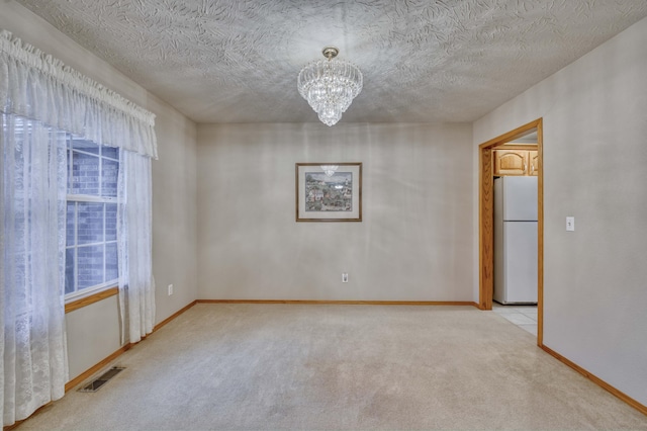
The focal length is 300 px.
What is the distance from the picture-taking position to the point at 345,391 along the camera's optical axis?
6.88 ft

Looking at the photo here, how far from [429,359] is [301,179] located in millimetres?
2614

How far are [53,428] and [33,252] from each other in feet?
3.36

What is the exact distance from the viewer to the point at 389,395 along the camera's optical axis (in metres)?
2.05

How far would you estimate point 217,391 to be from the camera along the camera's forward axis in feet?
6.90

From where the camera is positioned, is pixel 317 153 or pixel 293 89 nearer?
pixel 293 89

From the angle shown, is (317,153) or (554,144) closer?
(554,144)

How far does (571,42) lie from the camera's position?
2.15m

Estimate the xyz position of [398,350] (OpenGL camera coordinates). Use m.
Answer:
(0.68, -1.21, -2.72)

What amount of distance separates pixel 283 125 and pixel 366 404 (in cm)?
338

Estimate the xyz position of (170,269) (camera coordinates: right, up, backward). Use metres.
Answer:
(-1.78, -0.63, -3.51)

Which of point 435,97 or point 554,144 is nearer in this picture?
point 554,144

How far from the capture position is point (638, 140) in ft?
6.44

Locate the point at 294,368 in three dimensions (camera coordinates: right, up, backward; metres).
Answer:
(-0.23, -1.21, -2.40)

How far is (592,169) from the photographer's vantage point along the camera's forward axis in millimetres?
2293

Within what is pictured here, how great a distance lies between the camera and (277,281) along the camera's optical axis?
13.7 feet

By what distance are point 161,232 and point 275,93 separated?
1947 millimetres

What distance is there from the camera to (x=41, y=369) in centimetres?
184

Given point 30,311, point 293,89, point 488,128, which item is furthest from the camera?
point 488,128

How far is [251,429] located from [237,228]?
276cm

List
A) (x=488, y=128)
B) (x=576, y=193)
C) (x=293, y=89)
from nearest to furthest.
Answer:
(x=576, y=193), (x=293, y=89), (x=488, y=128)

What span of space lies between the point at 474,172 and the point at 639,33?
7.26 feet

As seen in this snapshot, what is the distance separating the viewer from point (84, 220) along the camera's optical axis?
2393 millimetres
